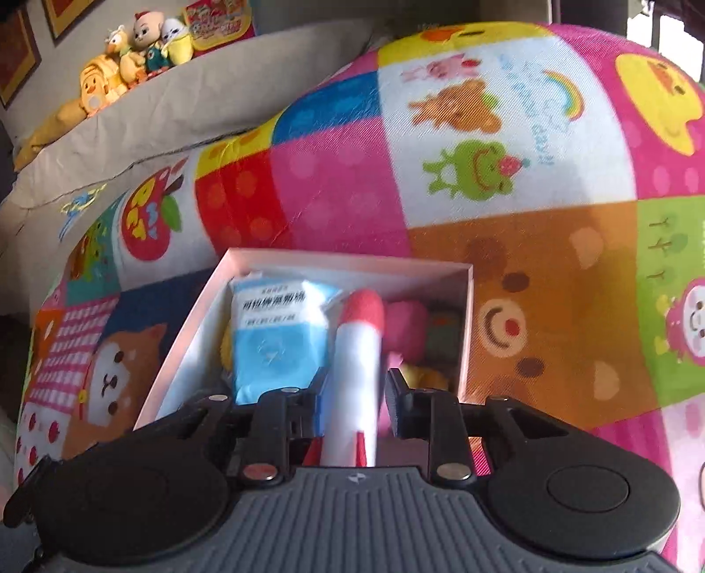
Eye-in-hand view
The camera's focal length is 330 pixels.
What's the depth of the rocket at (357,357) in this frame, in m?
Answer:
Its depth is about 0.190 m.
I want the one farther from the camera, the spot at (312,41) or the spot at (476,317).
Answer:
It would be the spot at (312,41).
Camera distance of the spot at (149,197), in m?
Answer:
About 0.331 m.
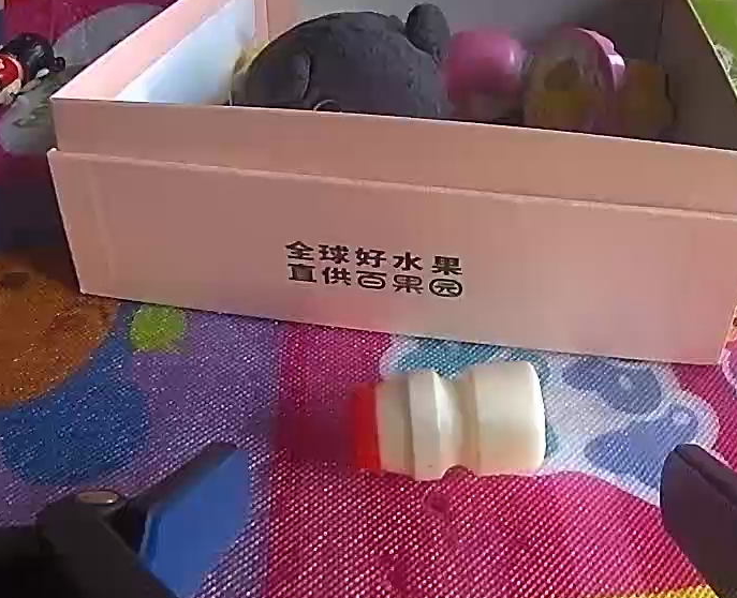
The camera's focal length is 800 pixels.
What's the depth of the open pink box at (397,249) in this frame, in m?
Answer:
Its depth is about 0.213 m.
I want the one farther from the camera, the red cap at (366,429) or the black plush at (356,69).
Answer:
It would be the black plush.
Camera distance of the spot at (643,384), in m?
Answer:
About 0.214 m.
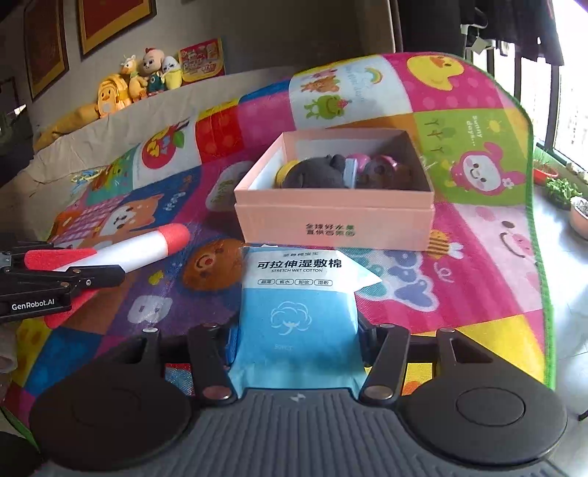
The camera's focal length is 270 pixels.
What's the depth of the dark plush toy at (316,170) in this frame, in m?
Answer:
Its depth is about 0.281 m.
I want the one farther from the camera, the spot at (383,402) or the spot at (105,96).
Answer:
It would be the spot at (105,96).
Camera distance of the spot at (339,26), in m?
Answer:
About 0.900 m.
